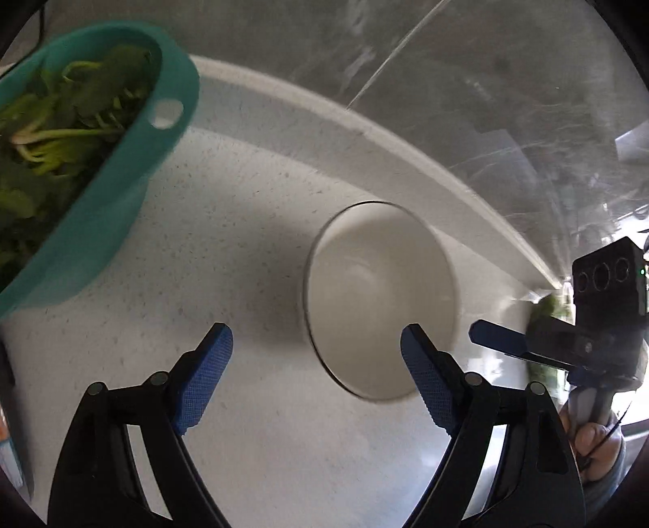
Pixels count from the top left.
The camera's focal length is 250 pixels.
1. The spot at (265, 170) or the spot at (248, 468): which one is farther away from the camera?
spot at (265, 170)
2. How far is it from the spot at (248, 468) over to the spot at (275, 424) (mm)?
45
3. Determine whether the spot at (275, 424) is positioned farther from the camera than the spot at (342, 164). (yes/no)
no
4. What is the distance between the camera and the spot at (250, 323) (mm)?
179
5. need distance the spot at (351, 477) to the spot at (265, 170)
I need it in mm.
300
